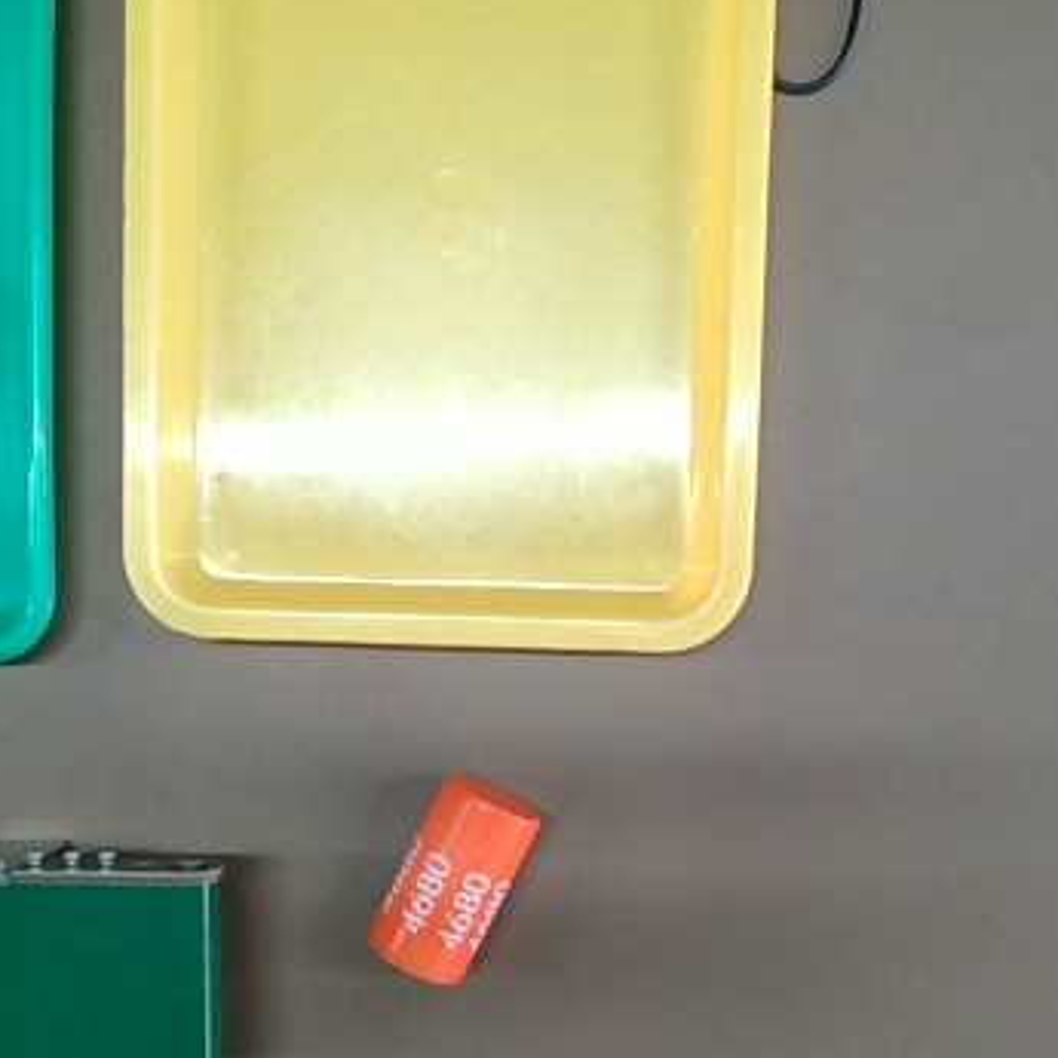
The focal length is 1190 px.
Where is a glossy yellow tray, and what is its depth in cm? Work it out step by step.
Pixel: (449, 170)
Edges: (127, 291), (762, 291)
Apparent size = 762 - 127 = 635 px
Real size ~ 26.4 cm
Distance = focal length * real size / apparent size = 1190 * 26.4 / 635 = 49.5 cm
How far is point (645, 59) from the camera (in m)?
0.504
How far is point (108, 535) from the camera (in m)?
0.525
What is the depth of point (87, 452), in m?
0.522
